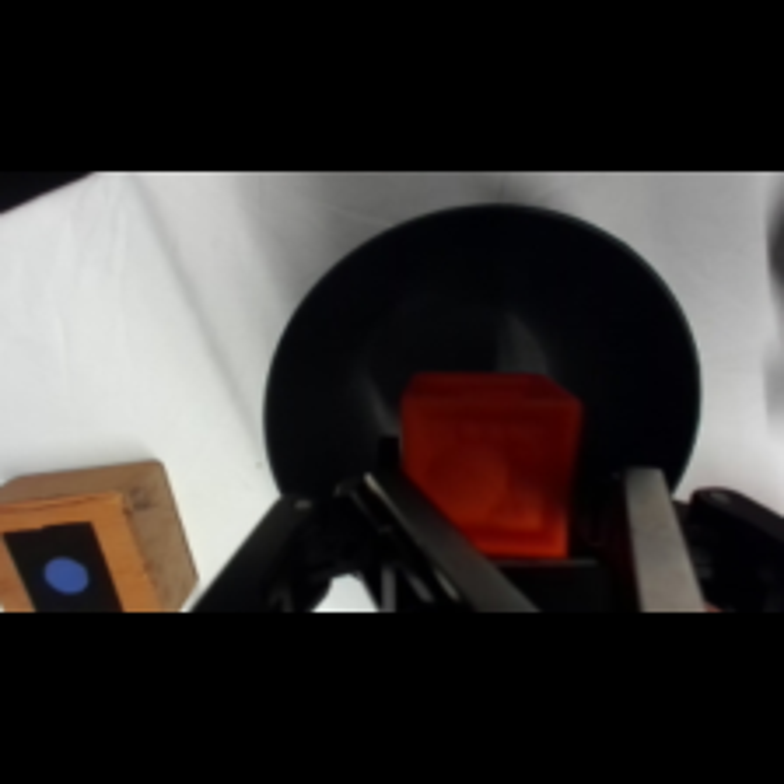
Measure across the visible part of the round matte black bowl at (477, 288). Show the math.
Actual span: about 15.8 cm
Opposite edges: (279, 355), (691, 342)
Span in pixels = sqrt((691 - 279)^2 + (355 - 342)^2) = 412 px
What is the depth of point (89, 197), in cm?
20.4
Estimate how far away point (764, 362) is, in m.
0.22
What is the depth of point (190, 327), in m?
0.22
